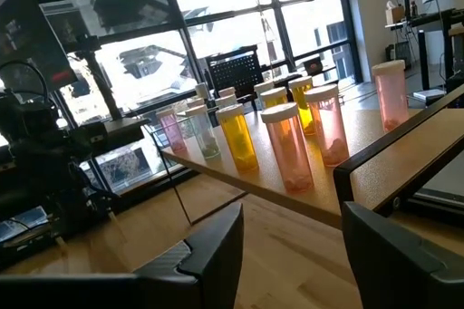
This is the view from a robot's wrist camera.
With a tolerance of 0.03 meters, is the gripper pointed at the pink medicine bottle at x=278, y=116? Return a boolean.
=> true
How far from the camera would you say the pink medicine bottle at x=278, y=116 is in m? Answer in a sentence.
=> In camera coordinates, the pink medicine bottle at x=278, y=116 has a depth of 0.195 meters.
